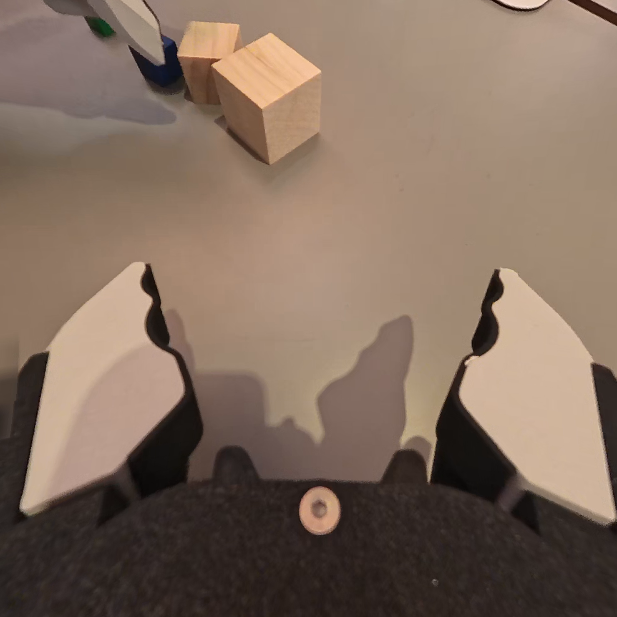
<question>Could you estimate how far the point at (361, 123) is from the camera (centimeters)? Format: JSON</question>
<answer>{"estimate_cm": 25.4}</answer>
<question>Please tell me the depth of the big cube located at (268, 98) as seen from the camera. (Unit: centimeters) Format: JSON</question>
<answer>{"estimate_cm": 19.5}</answer>
<question>Estimate, in the real 3D scene, the distance from the point at (520, 207) to the big cube located at (268, 98). (Unit: centimeters) Format: JSON</question>
<answer>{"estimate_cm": 18.9}</answer>
<question>Please estimate how far the point at (127, 54) lies from the point at (177, 396). (Unit: centimeters) Format: JSON</question>
<answer>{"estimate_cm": 33.5}</answer>
